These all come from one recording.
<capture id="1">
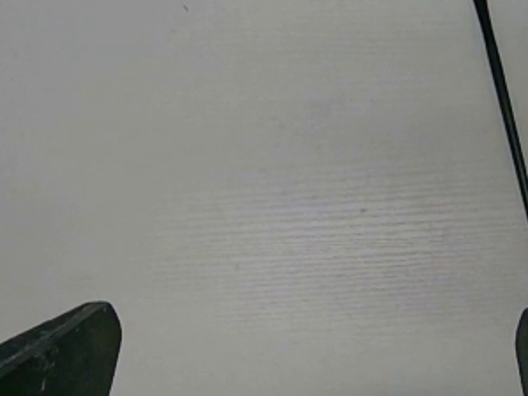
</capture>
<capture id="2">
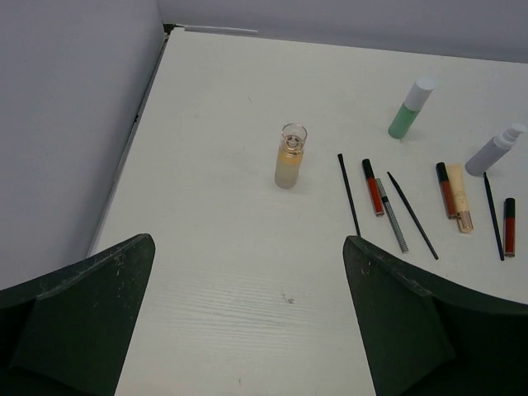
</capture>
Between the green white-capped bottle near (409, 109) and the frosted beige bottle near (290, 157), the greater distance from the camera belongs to the green white-capped bottle.
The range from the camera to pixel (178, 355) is 40.3cm.
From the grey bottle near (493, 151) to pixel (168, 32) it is 69.8cm.
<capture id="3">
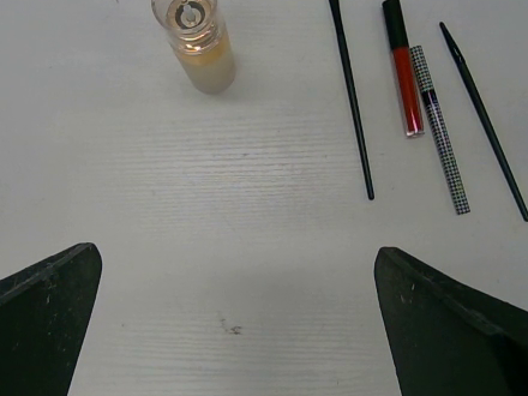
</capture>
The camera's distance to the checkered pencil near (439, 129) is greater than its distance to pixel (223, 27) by 7.1cm.
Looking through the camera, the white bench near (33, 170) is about 35.3cm away.
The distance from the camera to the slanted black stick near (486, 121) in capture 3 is 34.8cm.
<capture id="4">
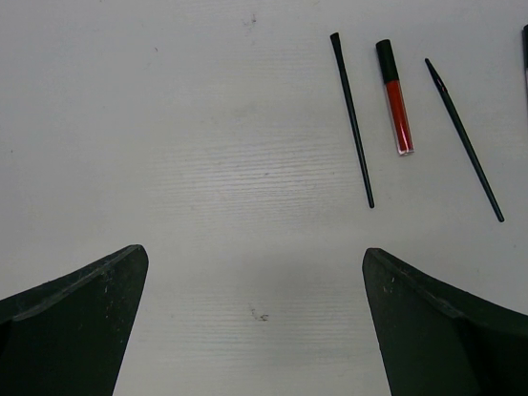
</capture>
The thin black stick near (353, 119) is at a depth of 33.6cm.
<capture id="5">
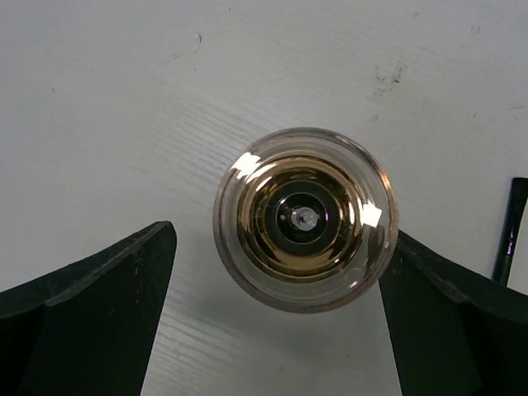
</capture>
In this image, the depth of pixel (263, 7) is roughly 19.8cm.
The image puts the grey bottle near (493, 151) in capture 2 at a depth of 49.8cm.
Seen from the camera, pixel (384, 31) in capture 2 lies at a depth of 70.3cm.
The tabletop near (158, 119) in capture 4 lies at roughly 35.0cm from the camera.
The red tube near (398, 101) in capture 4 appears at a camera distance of 32.8cm.
